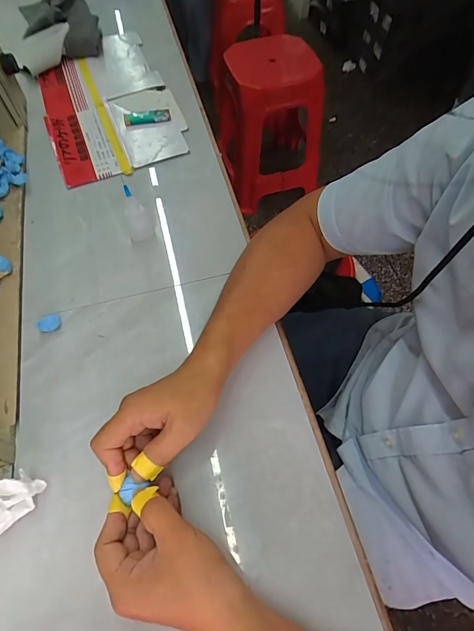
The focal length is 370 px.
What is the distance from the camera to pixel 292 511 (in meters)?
0.36

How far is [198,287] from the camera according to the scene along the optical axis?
0.49 metres

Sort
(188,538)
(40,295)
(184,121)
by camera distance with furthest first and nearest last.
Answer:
(184,121) > (40,295) > (188,538)

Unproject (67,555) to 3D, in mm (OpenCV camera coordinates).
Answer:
(-161, 227, 344)

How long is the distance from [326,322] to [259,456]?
0.879 feet

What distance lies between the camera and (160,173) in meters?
0.59

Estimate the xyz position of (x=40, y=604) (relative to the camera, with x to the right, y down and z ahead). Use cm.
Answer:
(-17.6, 25.9, 32.4)

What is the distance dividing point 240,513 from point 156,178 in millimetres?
479

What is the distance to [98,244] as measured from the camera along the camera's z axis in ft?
1.71

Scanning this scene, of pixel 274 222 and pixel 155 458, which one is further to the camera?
pixel 274 222

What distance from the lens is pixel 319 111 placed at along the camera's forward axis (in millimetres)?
1269

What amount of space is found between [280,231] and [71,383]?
30.2 centimetres

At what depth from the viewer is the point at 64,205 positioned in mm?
563

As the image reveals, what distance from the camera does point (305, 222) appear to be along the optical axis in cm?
44.9

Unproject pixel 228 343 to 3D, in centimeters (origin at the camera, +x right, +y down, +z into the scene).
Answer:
(-0.9, 2.9, 37.2)

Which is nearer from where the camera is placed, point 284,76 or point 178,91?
point 178,91

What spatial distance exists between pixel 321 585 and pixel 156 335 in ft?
1.00

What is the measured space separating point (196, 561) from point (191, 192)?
0.48 m

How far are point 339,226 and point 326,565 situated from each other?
13.44 inches

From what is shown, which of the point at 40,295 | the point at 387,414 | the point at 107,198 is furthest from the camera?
the point at 107,198

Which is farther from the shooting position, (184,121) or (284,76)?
(284,76)

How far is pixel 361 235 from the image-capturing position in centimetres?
41.3

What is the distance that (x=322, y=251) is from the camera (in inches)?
17.85
